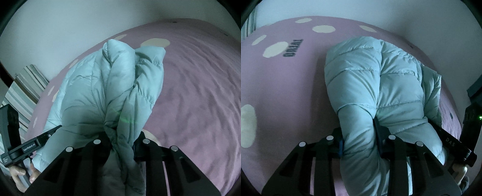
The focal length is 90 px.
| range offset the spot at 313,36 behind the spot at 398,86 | 4.9 inches |
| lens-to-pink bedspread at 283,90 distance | 5.3 inches |
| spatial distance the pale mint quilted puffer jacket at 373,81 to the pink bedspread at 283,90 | 6.7 inches |
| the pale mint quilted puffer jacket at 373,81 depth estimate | 4.1 inches |
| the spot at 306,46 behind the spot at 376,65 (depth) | 4.0 inches |
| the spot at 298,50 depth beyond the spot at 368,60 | 3.3 inches |
